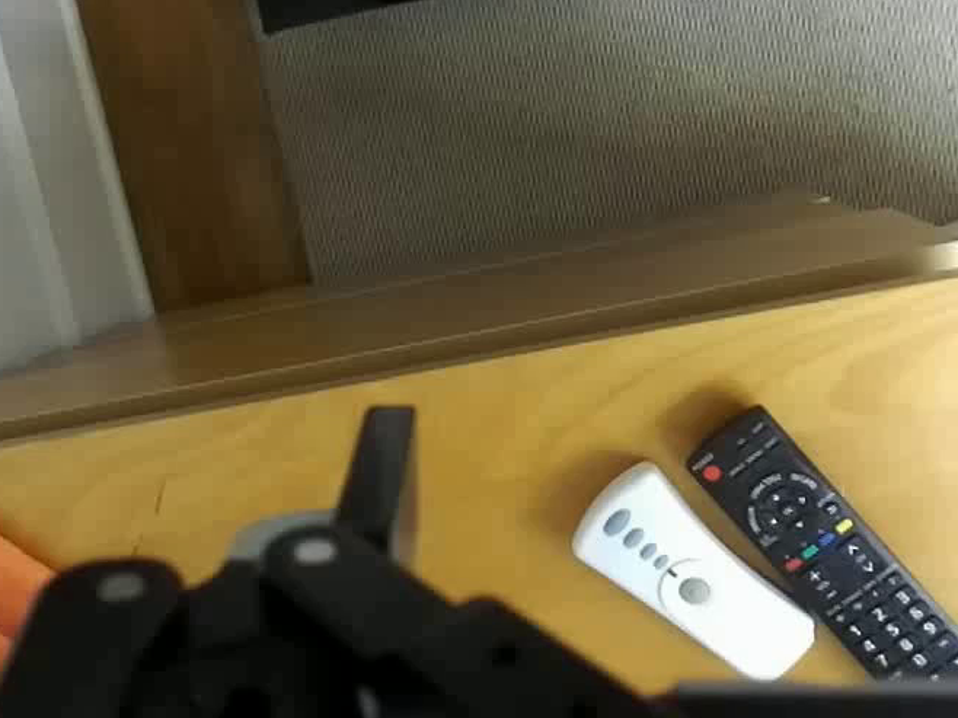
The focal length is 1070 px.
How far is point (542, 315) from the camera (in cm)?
61.4
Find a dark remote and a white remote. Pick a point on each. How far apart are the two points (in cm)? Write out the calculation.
Dark remote: pixel (773, 491), depth ≈ 53.0 cm
White remote: pixel (644, 539), depth ≈ 53.7 cm
Offset in the image plane ≈ 6.8 cm
Depth offset = 53.7 − 53.0 = 0.7 cm
Distance = √(offset in the image plane² + depth offset²) = √(6.8² + 0.7²) = 6.8 cm
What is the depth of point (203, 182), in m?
1.31
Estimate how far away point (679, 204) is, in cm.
125.7
